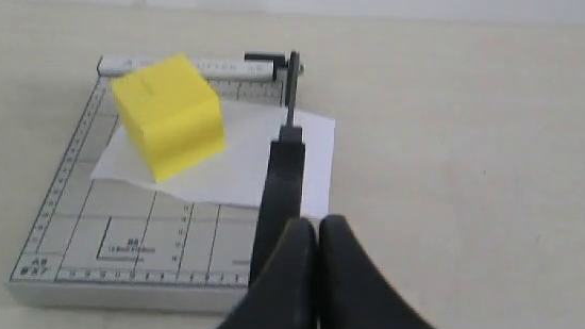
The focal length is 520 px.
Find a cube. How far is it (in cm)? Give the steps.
Location: (171, 113)
Edge pixels: (148, 66), (197, 164)
Apparent size = sqrt((197 - 148)**2 + (164 - 66)**2) = 110 px
Physical size ~ 8.5 cm
Distance from the camera = focal length * physical size / apparent size = 520 * 8.5 / 110 = 40.2 cm
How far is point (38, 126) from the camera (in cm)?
48.9
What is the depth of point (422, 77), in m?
0.553
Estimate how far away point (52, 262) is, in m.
0.358
